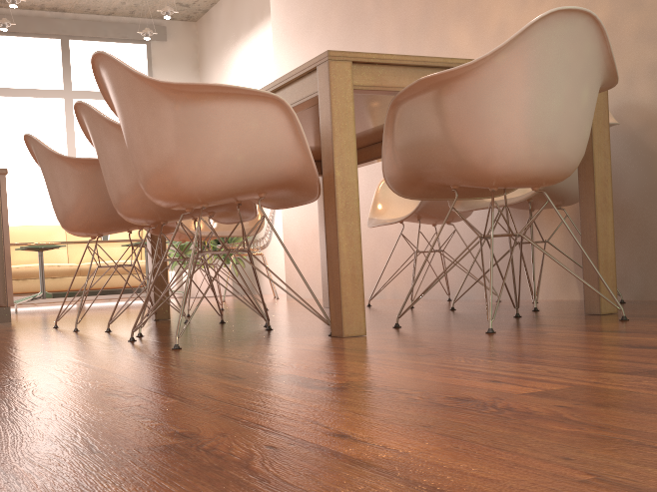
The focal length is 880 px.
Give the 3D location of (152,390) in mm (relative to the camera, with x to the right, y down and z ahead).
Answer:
(-302, 248, 1490)

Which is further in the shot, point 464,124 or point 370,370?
point 464,124

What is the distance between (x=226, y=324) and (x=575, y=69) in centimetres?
171

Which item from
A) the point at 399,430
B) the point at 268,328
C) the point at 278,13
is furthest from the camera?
the point at 278,13

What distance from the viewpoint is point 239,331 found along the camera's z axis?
302cm

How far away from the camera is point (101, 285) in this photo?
28.0 feet

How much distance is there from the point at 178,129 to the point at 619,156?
2.19 meters

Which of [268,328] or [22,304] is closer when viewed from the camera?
[268,328]

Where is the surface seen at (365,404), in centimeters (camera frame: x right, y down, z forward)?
(5, 22, 121)

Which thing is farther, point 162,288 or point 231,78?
point 231,78

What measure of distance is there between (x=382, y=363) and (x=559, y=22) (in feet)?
3.91

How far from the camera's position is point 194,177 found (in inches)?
98.2

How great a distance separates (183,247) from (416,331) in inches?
298

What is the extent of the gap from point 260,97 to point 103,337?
1.13m

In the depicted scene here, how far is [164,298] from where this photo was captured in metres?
4.29

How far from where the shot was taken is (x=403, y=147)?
2714 mm

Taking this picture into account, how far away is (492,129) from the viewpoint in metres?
2.47

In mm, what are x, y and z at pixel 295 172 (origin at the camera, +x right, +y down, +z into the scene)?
(-98, -214, 2587)

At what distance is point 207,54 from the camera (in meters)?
10.8

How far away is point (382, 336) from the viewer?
8.04 feet

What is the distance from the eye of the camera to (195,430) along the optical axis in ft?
3.50

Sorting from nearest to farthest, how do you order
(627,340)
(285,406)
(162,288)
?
(285,406), (627,340), (162,288)

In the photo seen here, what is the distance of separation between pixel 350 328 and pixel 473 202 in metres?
1.42
